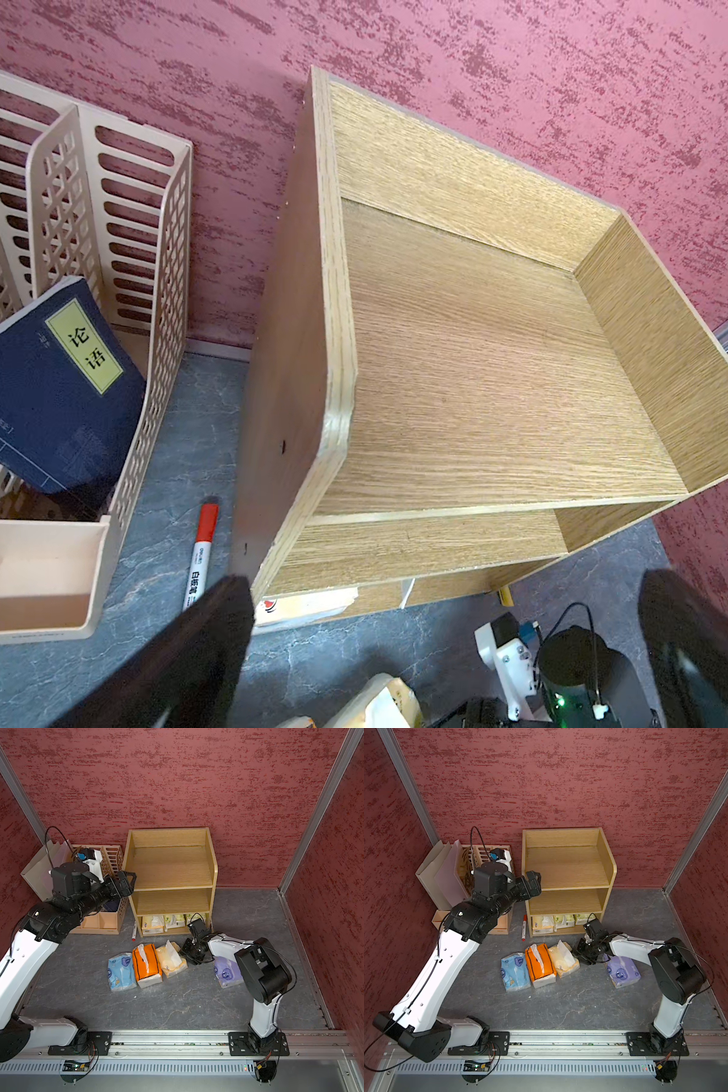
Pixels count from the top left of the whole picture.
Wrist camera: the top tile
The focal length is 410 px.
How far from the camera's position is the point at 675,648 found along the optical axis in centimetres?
7.1

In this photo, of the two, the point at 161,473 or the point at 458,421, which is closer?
the point at 458,421

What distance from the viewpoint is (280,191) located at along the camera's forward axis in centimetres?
47.2

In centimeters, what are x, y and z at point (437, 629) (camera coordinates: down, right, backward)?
(30.2, 9.2, -48.9)

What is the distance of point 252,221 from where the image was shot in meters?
0.50

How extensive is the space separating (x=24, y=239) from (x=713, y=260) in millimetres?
882

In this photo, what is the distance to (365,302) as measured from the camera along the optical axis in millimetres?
290

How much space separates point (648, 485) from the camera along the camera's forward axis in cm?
27.8

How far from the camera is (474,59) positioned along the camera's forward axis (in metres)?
0.36

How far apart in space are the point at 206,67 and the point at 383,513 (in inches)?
15.18

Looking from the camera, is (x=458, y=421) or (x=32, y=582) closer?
(x=458, y=421)

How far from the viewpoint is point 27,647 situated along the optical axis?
407mm

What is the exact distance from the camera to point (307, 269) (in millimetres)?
207

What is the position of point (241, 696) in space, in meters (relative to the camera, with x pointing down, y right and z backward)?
(0.292, -0.108, -0.415)

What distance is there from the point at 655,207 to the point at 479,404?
0.42m

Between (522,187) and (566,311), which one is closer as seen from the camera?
(522,187)

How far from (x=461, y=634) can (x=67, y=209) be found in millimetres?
580
